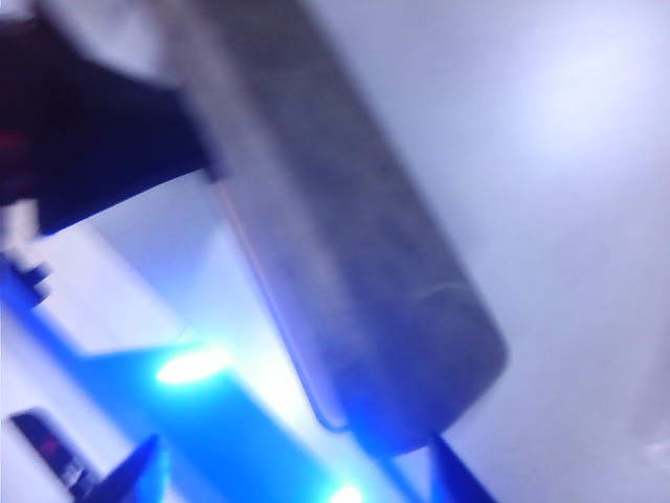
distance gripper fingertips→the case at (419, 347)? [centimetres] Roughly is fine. 8
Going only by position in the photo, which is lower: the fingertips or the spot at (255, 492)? the spot at (255, 492)
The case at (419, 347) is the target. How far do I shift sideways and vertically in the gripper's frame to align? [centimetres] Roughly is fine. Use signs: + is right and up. 3, -3
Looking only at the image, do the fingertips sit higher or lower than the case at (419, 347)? lower
